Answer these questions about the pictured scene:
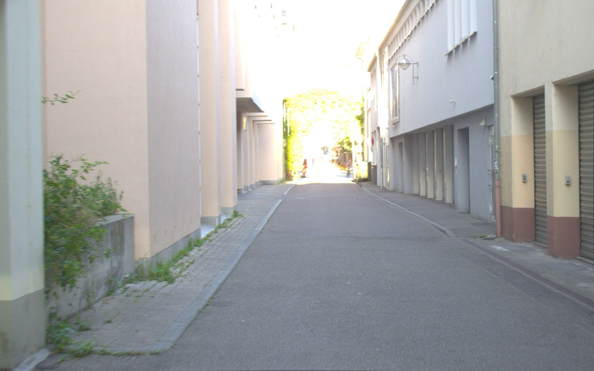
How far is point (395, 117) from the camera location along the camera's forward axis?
53.7m

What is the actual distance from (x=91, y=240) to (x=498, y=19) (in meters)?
15.0

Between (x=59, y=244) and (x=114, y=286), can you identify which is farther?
(x=114, y=286)

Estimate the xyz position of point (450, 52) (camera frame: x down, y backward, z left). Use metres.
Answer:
(-3.85, -31.74, -4.65)

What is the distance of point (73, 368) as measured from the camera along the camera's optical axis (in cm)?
761

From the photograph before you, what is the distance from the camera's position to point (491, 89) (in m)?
24.0

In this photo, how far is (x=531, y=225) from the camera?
2066 cm

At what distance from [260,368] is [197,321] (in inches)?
91.2

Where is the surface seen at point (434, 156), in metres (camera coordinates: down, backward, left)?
(-1.04, -43.62, -5.73)

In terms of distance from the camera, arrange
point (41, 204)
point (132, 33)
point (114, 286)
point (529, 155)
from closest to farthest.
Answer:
point (41, 204)
point (114, 286)
point (132, 33)
point (529, 155)

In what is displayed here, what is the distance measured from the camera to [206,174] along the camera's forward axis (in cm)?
1893

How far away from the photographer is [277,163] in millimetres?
65545

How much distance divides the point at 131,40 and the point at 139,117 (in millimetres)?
936

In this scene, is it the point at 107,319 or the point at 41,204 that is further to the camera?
the point at 107,319

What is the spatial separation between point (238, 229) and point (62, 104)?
9566mm

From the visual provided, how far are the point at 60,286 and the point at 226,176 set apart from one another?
13867 millimetres

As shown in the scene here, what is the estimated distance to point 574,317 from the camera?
1074 centimetres

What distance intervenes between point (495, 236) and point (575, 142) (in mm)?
5005

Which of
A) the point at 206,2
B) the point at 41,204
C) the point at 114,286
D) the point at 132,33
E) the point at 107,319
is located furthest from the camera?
the point at 206,2

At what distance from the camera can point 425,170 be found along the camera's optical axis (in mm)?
46317

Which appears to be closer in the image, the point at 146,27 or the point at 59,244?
the point at 59,244

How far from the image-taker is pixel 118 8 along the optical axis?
1308cm

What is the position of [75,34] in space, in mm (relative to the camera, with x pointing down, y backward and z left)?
(-1811, -13136, 2715)
